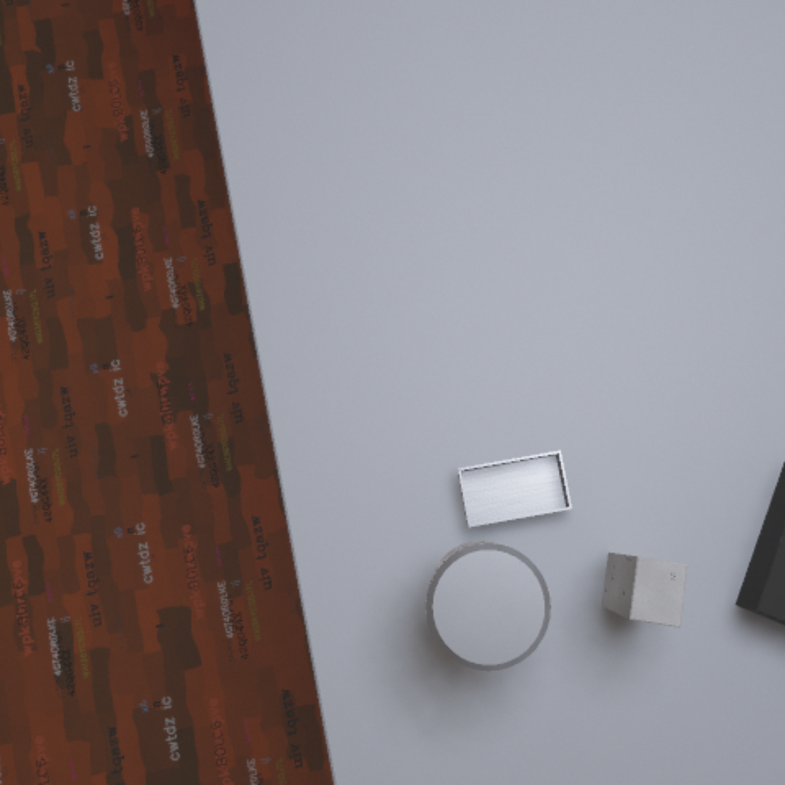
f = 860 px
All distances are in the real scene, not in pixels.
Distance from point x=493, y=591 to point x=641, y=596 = 3.6 in
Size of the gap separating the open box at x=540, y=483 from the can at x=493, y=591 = 0.4 in
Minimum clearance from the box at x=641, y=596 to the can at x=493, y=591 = 1.9 in
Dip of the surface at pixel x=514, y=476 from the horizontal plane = 0°
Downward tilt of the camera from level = 80°
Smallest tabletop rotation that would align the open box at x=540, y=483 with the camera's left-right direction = 9°
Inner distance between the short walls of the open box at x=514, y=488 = 2.8 in
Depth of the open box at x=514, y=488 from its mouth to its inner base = 0.7 in
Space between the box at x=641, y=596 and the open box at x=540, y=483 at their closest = 1.6 in
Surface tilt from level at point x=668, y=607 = 0°
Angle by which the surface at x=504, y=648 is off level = 0°
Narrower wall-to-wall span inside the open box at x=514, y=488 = 1.5 in
